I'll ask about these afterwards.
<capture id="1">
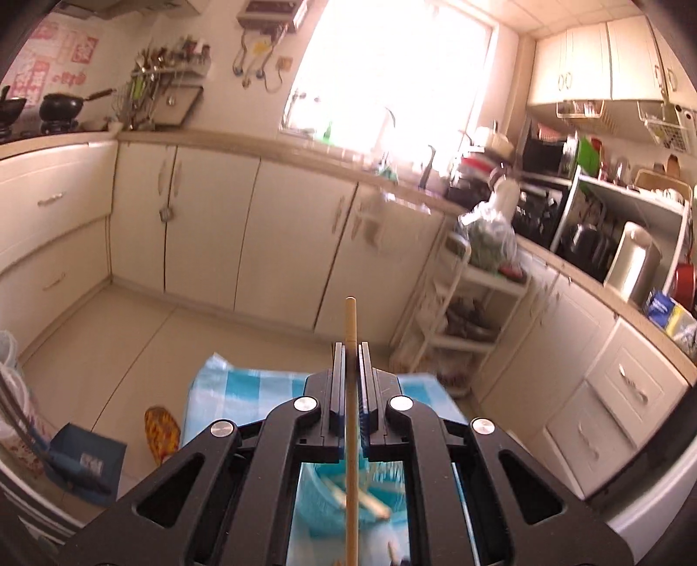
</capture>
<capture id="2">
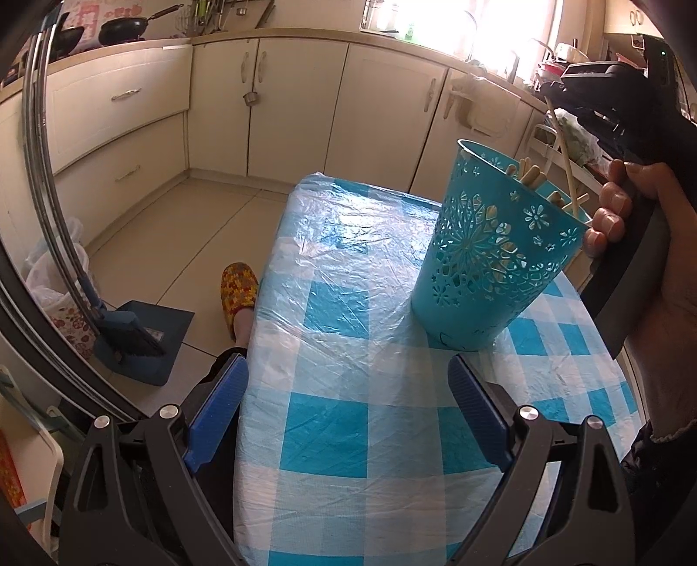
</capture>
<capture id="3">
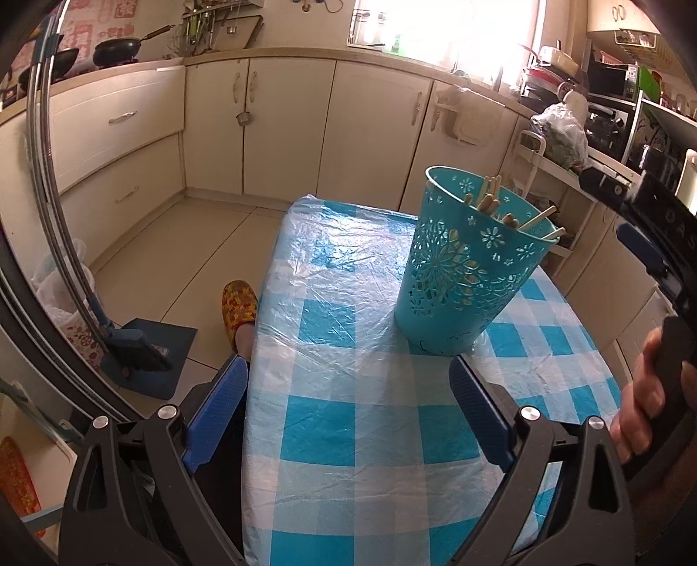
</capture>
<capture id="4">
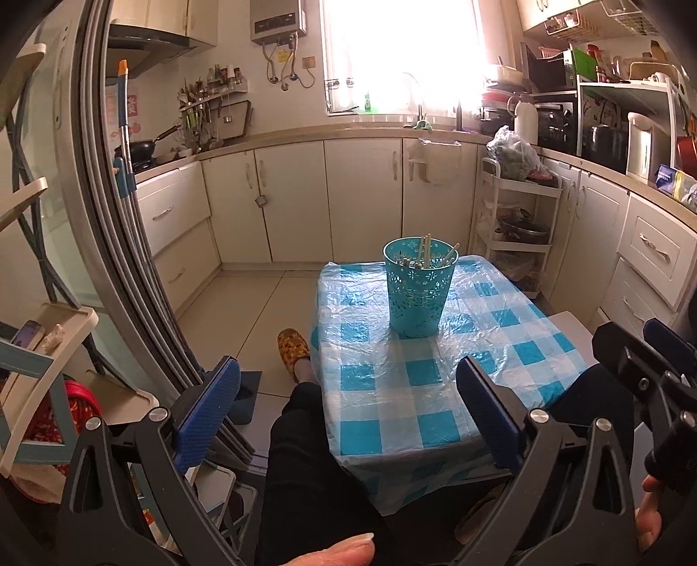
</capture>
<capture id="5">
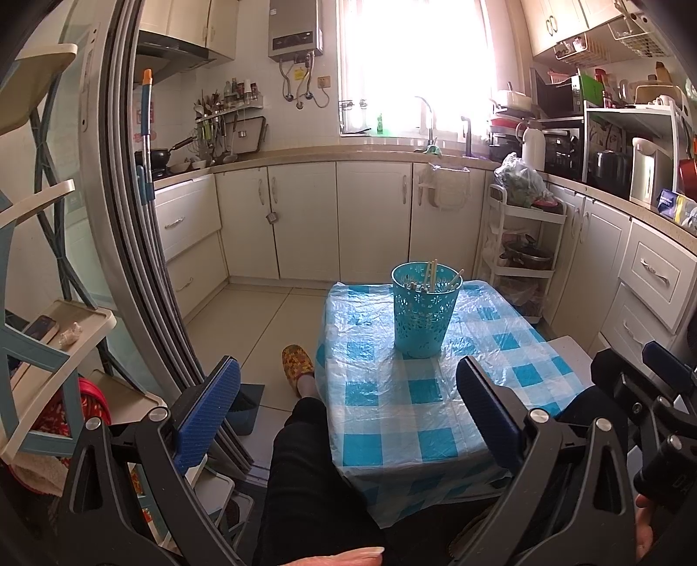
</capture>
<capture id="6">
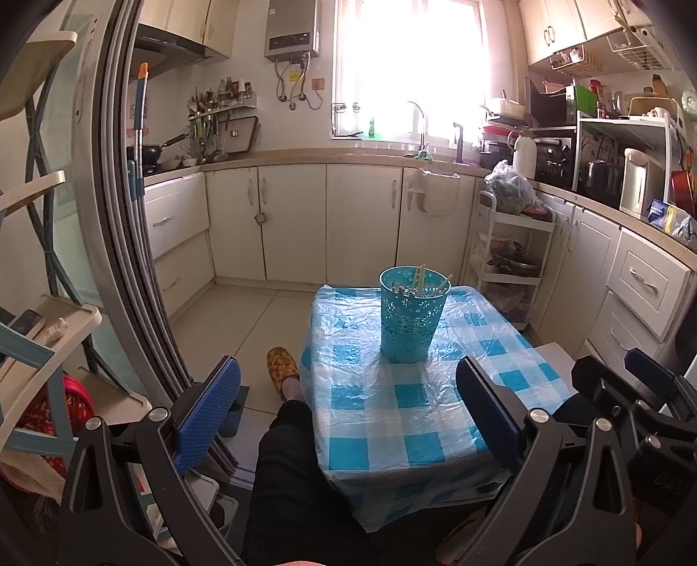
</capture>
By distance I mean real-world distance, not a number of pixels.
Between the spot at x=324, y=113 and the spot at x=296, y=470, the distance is 1.87 m.
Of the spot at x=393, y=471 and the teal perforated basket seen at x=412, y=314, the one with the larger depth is the teal perforated basket seen at x=412, y=314.
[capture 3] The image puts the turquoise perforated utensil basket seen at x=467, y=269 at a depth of 0.18 m.
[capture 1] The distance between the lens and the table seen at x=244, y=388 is 0.39 m.
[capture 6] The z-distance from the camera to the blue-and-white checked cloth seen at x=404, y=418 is 0.38 m.
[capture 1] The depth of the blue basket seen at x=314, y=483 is 0.17 m.
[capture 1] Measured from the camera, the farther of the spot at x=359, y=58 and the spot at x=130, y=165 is the spot at x=359, y=58.
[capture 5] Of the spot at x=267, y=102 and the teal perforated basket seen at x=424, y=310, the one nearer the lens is the teal perforated basket seen at x=424, y=310.
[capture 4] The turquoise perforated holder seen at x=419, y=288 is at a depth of 0.42 m.
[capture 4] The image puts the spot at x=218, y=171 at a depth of 1.25 m.
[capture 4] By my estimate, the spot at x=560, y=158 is 0.82 m from the camera.
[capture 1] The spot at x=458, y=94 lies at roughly 1.30 m from the camera.
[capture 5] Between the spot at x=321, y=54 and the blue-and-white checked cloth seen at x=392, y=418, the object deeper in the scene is the spot at x=321, y=54.
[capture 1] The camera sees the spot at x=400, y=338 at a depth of 1.17 m.
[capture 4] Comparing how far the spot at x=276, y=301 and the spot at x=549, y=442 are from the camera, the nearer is the spot at x=549, y=442.
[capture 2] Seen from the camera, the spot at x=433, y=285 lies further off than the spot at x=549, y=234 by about 0.09 m.
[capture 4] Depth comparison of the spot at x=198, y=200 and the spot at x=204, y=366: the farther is the spot at x=198, y=200.
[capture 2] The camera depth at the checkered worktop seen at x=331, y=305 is 0.24 m.
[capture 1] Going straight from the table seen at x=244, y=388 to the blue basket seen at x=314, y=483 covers 0.26 m.
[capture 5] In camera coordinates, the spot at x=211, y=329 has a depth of 1.27 m.
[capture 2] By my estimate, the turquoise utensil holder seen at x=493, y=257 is 0.16 m from the camera.
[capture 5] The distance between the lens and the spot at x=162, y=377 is 0.38 m.
